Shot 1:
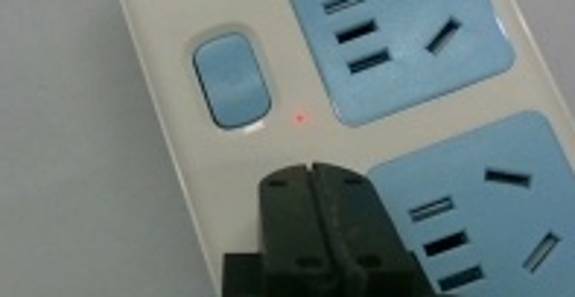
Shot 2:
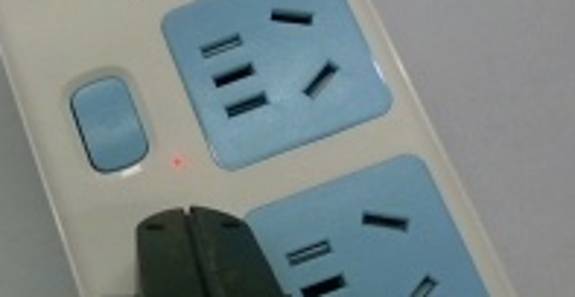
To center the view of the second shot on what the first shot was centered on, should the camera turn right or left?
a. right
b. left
b. left

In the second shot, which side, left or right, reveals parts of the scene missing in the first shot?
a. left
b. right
b. right

